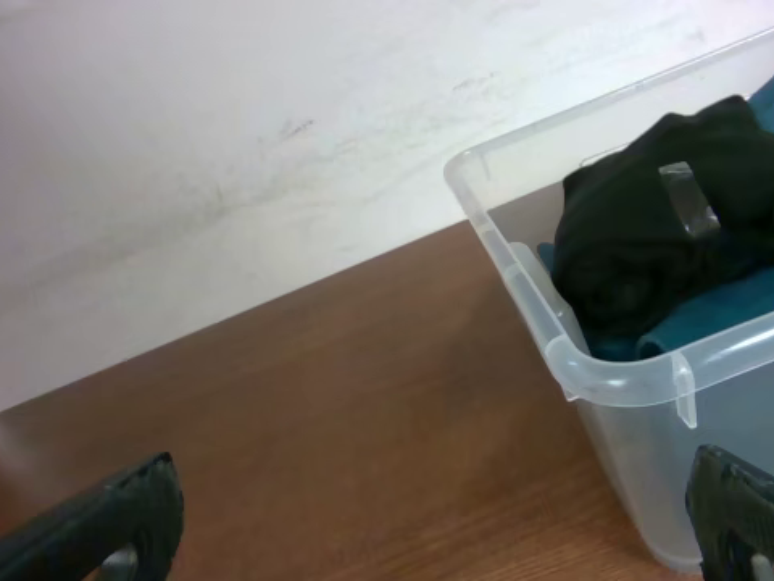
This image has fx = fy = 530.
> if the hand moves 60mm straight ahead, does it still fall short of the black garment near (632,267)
Yes
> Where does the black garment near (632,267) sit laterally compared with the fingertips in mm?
85mm to the right
